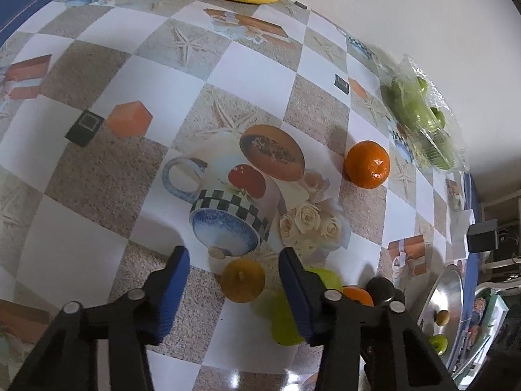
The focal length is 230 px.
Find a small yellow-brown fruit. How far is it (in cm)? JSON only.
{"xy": [242, 280], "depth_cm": 11.5}
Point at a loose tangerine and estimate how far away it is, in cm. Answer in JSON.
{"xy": [366, 164], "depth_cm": 15.4}
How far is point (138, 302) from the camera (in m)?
0.071
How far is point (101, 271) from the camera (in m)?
0.111
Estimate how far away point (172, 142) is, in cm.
14.1
